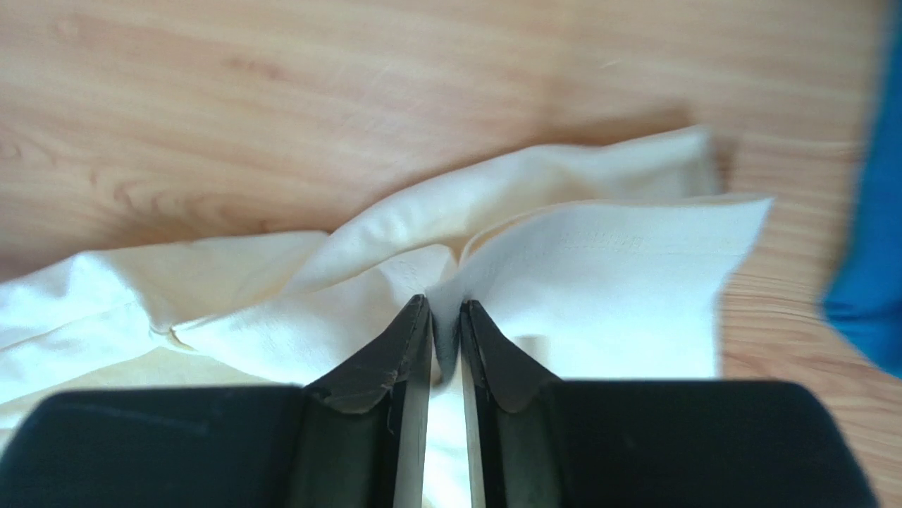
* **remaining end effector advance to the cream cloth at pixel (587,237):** 20 millimeters.
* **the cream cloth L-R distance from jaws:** 49 millimeters right.
